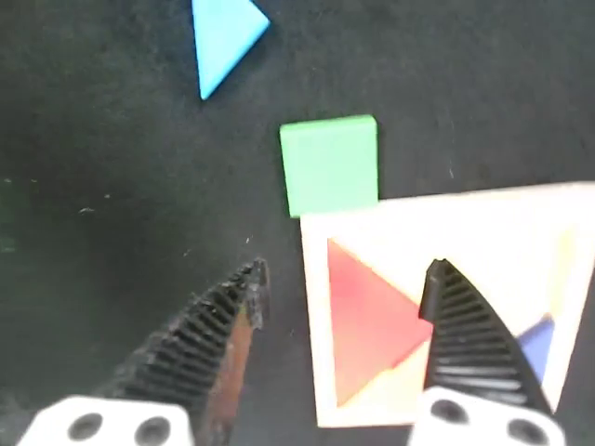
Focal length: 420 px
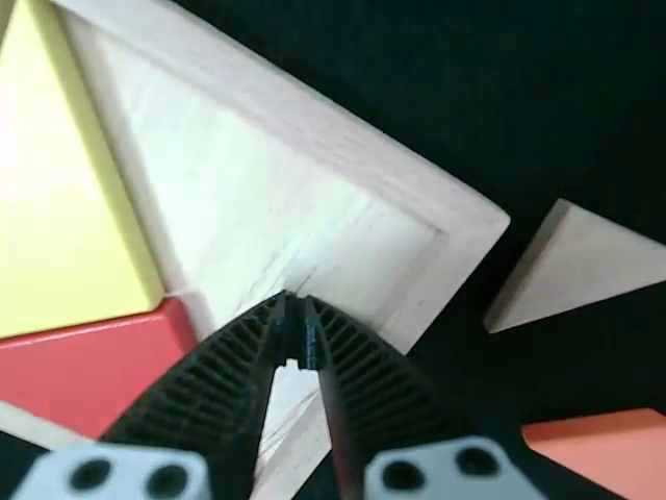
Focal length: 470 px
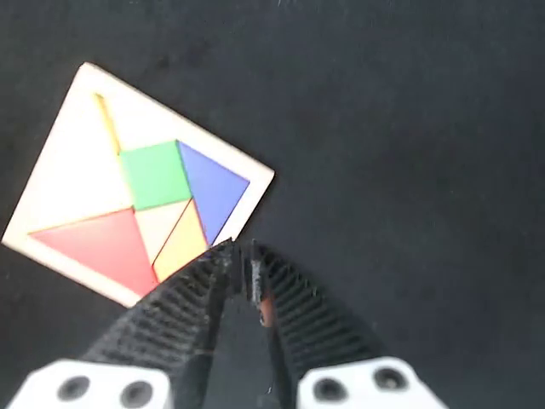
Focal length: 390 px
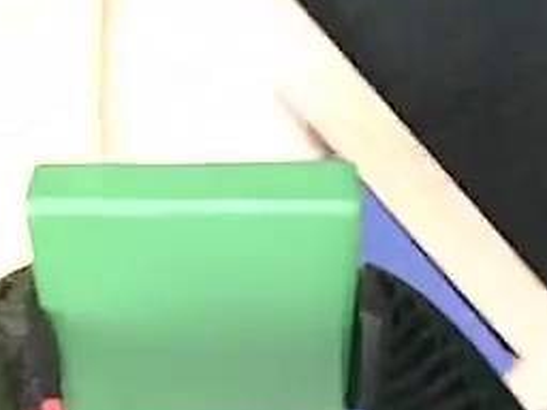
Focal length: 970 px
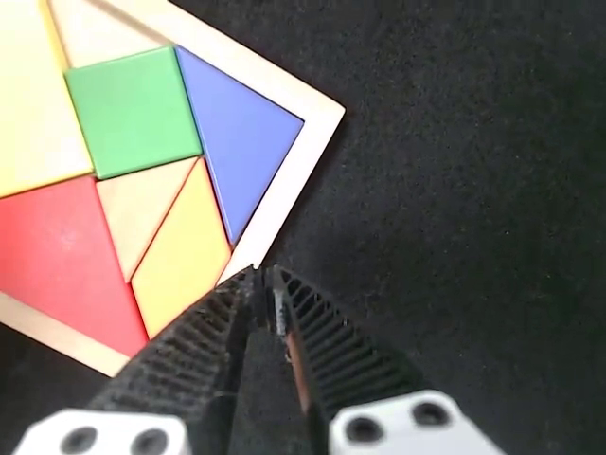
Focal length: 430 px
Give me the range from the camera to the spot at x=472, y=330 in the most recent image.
roughly 16.6 cm
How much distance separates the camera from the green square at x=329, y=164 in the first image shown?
roughly 16.8 cm
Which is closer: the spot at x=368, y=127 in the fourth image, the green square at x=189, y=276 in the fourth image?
the green square at x=189, y=276 in the fourth image
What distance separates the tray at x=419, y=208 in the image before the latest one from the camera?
roughly 16.5 cm
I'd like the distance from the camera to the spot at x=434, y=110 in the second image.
roughly 10.4 cm
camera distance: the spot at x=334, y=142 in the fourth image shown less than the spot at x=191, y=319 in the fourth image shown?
no
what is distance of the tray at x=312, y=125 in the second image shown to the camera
roughly 10.4 cm
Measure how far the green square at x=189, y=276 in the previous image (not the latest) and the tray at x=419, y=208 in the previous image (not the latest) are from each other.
roughly 5.9 cm
